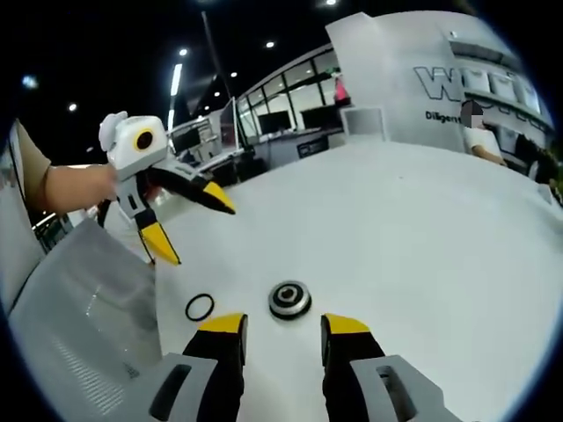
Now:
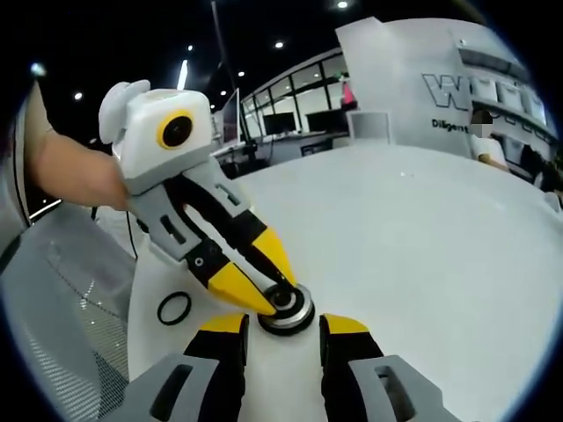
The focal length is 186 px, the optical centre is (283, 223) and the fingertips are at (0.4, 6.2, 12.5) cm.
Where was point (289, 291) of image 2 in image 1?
[291, 287]
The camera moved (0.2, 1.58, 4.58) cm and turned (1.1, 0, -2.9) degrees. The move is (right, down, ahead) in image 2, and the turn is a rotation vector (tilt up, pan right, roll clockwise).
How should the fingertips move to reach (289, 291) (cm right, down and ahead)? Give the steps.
Match in image 1: (291, 287)
Lens distortion: small
Without the rotation = (291, 287) rotated by (-1.1, 0, 2.9) degrees = (288, 291)
Disparity in x = 288 - 289 = -1 px, too small to triangulate
Depth by eye ~ 13.3 cm
Right of the camera ~ 0.5 cm
Down from the camera ~ 5.1 cm
Offset = (right, down, depth) - fingertips = (0.5, 5.1, 13.3) - (0.4, 6.2, 12.5) = (0.1, -1.1, 0.8) cm
Would the fingertips close on that exact spot? maybe
